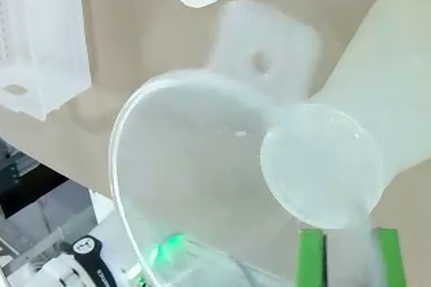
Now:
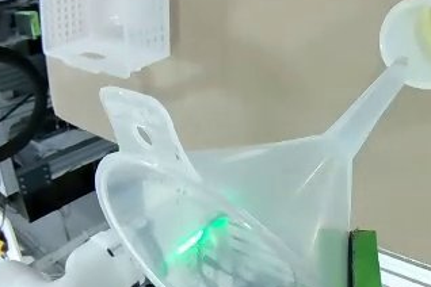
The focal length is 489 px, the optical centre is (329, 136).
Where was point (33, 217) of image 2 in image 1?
[8, 213]
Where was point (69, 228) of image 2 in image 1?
[49, 218]
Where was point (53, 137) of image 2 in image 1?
hidden
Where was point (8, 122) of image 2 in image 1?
out of view
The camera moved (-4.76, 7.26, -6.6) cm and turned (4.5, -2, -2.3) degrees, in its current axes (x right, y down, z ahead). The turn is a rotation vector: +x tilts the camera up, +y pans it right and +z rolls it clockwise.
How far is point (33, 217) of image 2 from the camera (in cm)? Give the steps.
In image 1: (8, 213)
Lens distortion: too large to triangulate
Depth: about 217.2 cm
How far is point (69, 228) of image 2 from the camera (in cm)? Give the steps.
In image 1: (49, 218)
Lens distortion: too large to triangulate
Depth: about 290.6 cm
